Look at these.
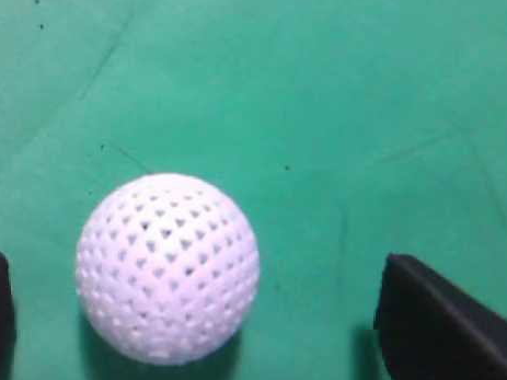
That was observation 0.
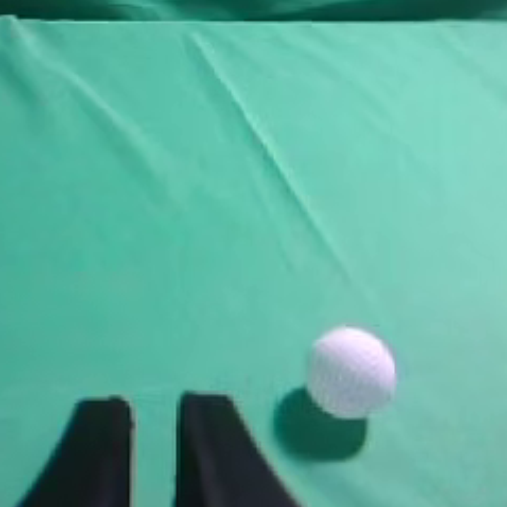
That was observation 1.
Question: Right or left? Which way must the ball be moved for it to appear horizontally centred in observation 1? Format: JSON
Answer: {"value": "left"}

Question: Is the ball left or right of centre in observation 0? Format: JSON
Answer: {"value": "left"}

